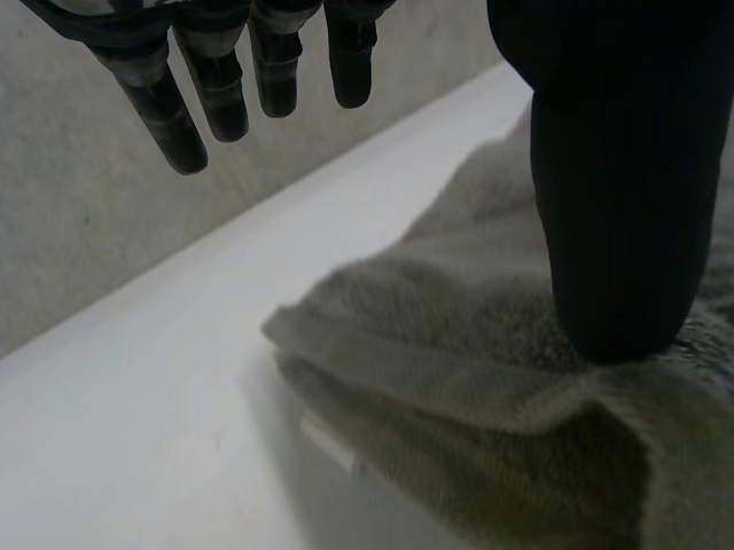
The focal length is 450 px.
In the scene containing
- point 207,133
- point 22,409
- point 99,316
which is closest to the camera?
point 22,409

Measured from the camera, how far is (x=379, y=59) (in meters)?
0.74

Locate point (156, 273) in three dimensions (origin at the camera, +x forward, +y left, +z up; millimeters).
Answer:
(596, 281, 7)

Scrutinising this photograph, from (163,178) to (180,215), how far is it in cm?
5.7

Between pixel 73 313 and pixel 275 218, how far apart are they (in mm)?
327

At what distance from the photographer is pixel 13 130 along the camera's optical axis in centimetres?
55.2

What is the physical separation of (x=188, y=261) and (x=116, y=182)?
16.6 cm

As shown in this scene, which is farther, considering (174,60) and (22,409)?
(174,60)

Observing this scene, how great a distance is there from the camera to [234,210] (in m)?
0.69

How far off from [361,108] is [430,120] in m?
0.12

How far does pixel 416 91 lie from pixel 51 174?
1.860 feet

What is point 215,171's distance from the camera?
0.66 metres

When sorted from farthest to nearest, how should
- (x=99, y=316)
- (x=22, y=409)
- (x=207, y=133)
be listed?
(x=207, y=133) → (x=99, y=316) → (x=22, y=409)

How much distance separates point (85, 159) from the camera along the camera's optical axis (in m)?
0.59

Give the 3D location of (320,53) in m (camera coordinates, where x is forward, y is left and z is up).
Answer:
(0.692, 0.073, 0.349)

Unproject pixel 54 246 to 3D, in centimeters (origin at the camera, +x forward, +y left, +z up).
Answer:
(59.8, 42.0, 4.3)

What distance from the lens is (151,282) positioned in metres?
0.56

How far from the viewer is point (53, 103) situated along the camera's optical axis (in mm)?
564

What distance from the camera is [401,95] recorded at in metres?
0.77

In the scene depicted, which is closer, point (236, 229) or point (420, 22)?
point (236, 229)

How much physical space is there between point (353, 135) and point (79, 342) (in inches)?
19.54

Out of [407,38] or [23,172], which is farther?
[407,38]

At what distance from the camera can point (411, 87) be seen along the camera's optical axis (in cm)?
77.2
